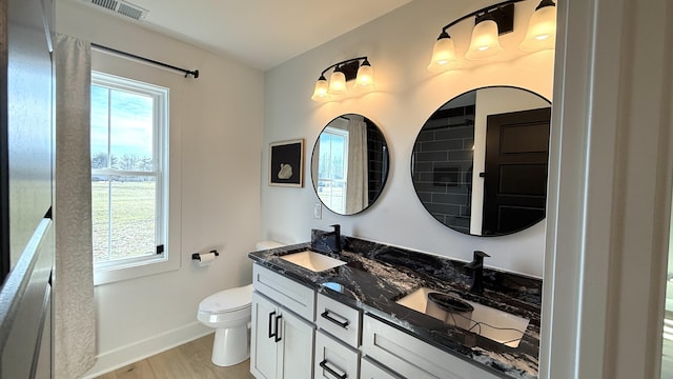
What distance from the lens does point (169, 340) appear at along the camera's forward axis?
86.4 inches

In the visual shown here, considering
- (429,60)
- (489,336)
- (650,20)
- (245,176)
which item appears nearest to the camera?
(650,20)

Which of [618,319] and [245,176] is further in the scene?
[245,176]

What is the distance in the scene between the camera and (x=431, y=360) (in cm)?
92

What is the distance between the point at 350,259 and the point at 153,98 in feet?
6.42

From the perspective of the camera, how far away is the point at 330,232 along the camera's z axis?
2.01 m

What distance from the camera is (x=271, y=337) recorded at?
62.6 inches

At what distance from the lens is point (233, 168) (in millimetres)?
2516

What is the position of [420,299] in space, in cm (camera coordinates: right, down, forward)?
(40, 52, 129)

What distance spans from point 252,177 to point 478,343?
230 centimetres

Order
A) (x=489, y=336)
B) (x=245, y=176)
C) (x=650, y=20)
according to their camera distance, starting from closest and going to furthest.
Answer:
(x=650, y=20) < (x=489, y=336) < (x=245, y=176)

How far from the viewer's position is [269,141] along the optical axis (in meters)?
2.64

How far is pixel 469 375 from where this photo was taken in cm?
84

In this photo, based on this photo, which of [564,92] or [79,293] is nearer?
[564,92]

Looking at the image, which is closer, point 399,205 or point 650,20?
point 650,20

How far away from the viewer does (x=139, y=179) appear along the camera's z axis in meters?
2.08

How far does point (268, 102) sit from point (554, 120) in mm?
2530

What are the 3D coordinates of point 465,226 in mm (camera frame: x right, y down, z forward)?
(666, 193, 1403)

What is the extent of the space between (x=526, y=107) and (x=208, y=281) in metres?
2.59

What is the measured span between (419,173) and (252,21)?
4.93ft

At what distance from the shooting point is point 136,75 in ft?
6.34

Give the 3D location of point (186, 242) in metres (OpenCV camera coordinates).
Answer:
(-1.24, 0.44, 2.24)

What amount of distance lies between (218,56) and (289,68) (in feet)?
2.02
